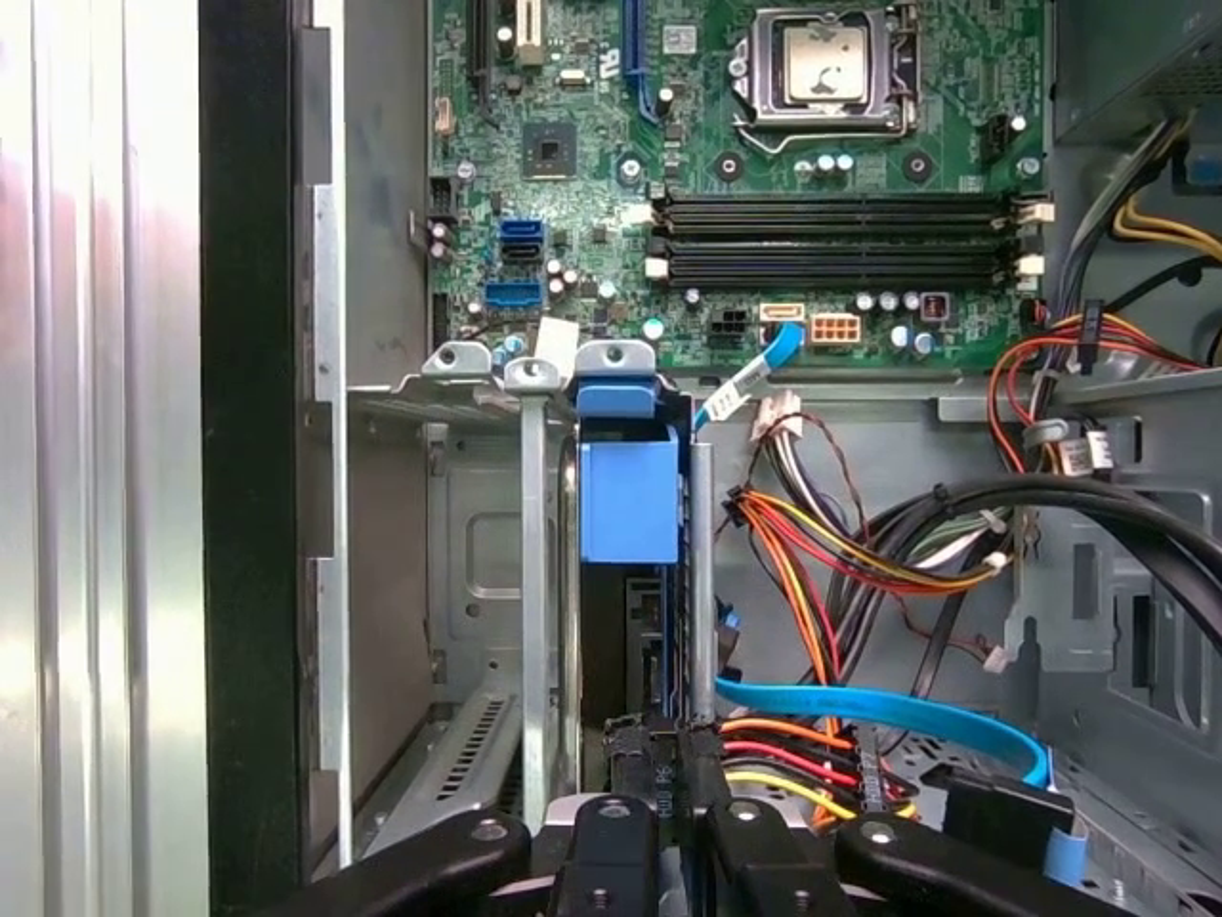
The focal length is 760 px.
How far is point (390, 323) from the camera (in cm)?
26.9
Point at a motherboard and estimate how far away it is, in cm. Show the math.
Pixel: (684, 176)
Edge pixels: (430, 186), (1043, 186)
Span in pixels = 1043 - 430 = 613 px
Physical span ≈ 24.6 cm
Distance = focal length × physical span / span in pixels = 760 × 24.6 / 613 = 30.5 cm
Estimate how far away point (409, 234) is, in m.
0.29
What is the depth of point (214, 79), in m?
0.15
